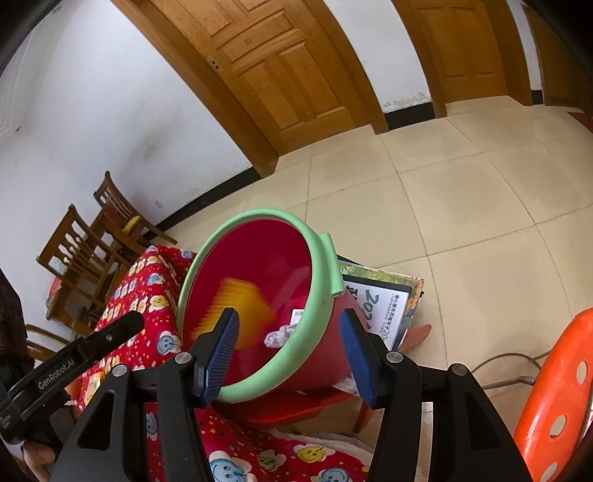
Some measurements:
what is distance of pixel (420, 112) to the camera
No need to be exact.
Roughly 105 centimetres from the viewpoint.

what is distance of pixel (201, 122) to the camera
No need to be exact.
Roughly 131 centimetres from the viewpoint.

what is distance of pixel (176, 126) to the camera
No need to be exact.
Roughly 132 centimetres from the viewpoint.

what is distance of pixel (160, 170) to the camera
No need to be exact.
Roughly 165 centimetres from the viewpoint.

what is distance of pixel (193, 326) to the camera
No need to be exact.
Roughly 32 centimetres from the viewpoint.

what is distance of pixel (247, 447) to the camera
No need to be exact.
Roughly 14 centimetres from the viewpoint.

